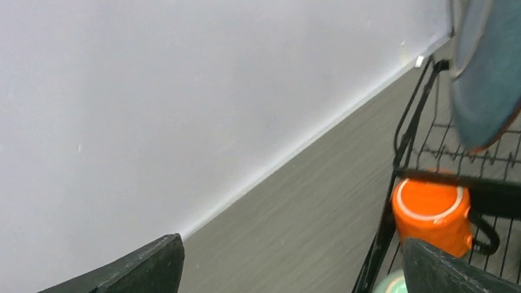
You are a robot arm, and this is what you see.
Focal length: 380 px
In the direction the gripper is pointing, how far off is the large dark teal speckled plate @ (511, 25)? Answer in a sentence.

Counting only the direction the gripper points, the large dark teal speckled plate @ (511, 25) is ahead of the jaw tips by 6.3 in.

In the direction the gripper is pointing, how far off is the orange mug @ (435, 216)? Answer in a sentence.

Counting only the direction the gripper points, the orange mug @ (435, 216) is ahead of the jaw tips by 6.4 in.

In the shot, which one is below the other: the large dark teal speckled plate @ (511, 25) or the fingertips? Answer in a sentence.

The fingertips appear below the large dark teal speckled plate @ (511, 25) in the shot.

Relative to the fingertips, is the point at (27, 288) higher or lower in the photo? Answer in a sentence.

In the photo, the point at (27, 288) appears lower than the fingertips.

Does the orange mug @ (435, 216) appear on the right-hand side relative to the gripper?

Yes.

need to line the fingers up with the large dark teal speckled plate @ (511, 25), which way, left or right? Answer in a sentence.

To grasp the large dark teal speckled plate @ (511, 25), the jaws have to slide right.

